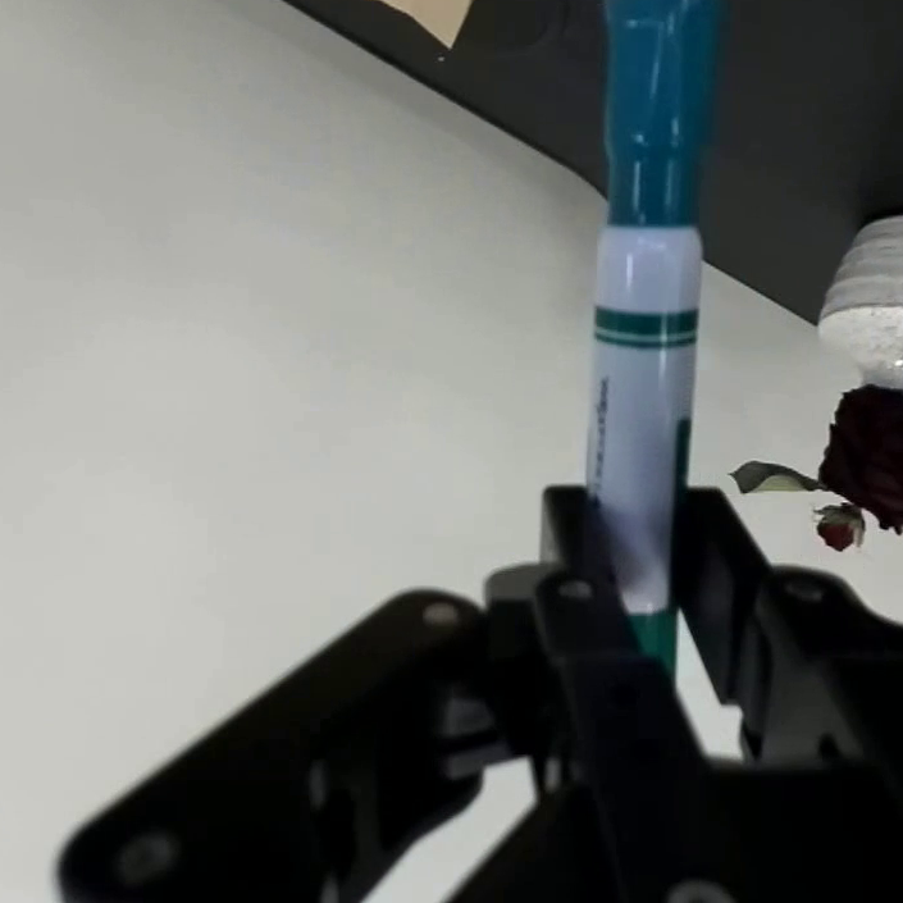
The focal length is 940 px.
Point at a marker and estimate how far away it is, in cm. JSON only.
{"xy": [643, 226], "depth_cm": 14.4}
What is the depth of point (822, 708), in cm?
10.1
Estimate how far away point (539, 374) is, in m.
0.617
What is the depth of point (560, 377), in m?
0.624
